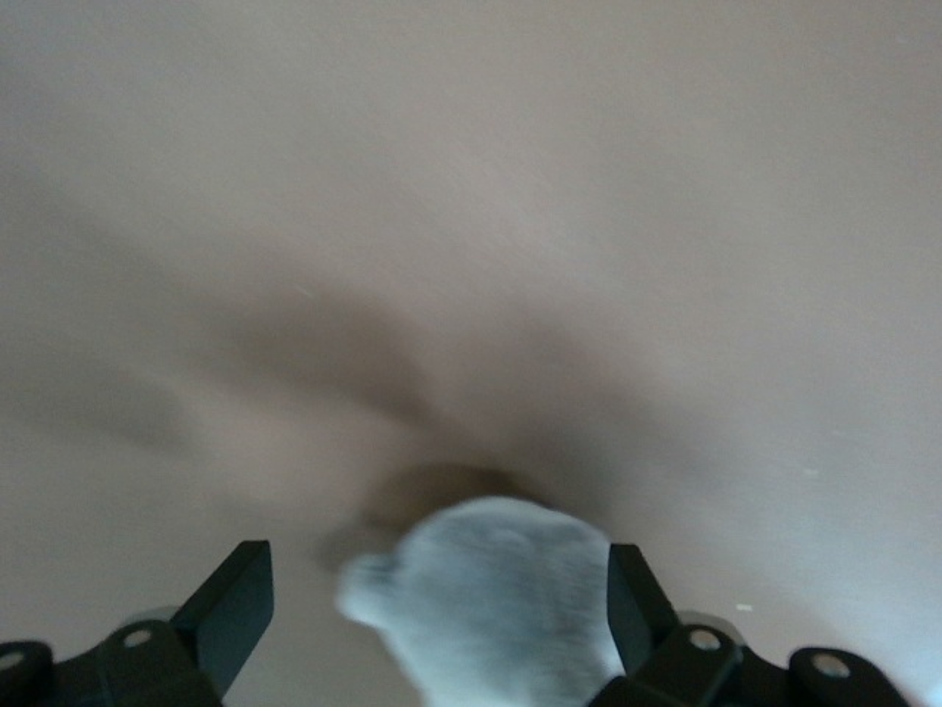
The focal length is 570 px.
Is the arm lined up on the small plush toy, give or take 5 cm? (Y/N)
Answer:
Y
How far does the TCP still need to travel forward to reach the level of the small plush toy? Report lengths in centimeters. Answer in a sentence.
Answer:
Projected onto the approach axis, the distance from the fingertips to the small plush toy comes to 2.0 cm.
